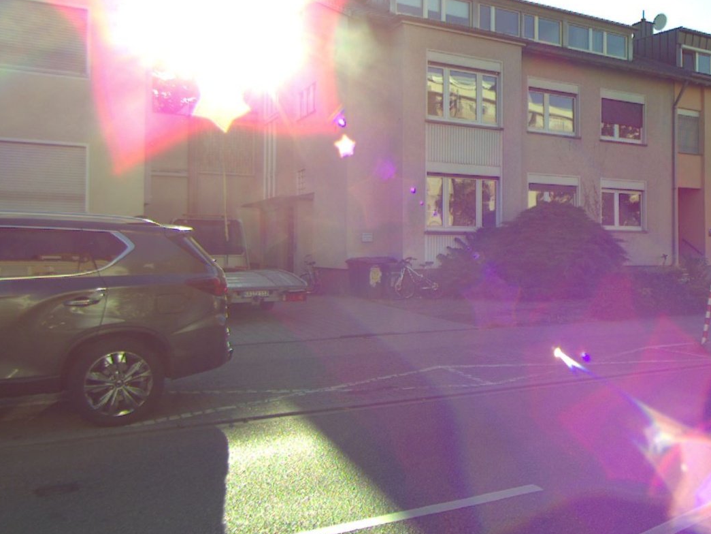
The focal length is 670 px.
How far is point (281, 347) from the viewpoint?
33.2ft

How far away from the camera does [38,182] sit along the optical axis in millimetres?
16690

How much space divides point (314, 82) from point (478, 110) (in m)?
5.40

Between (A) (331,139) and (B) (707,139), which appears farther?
(B) (707,139)

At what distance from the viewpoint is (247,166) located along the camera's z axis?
97.6 feet

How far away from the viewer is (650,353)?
937 centimetres

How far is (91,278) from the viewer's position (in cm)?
628

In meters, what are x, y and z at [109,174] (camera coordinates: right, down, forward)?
(-5.79, -2.16, 17.12)

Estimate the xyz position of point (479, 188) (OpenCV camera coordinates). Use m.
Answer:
(4.10, -2.48, 21.64)

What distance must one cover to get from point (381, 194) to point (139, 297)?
1372 cm

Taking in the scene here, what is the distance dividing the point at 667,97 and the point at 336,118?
1332cm

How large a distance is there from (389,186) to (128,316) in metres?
13.7

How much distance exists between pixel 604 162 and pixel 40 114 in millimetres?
17232

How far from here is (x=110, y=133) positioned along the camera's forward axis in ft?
56.0

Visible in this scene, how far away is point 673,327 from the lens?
11.9 m

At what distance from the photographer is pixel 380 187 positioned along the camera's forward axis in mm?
19658

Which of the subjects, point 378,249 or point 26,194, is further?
point 378,249

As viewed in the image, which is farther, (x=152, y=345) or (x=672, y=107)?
(x=672, y=107)

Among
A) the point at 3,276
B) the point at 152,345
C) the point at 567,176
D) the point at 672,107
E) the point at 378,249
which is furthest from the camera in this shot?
the point at 672,107

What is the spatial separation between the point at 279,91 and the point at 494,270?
34.4 ft

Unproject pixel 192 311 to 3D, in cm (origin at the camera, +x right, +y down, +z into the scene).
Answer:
(-151, 40, 668)

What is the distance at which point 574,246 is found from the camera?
716 inches

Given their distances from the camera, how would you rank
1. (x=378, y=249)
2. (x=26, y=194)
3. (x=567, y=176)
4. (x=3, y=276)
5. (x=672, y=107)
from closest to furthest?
(x=3, y=276), (x=26, y=194), (x=378, y=249), (x=567, y=176), (x=672, y=107)
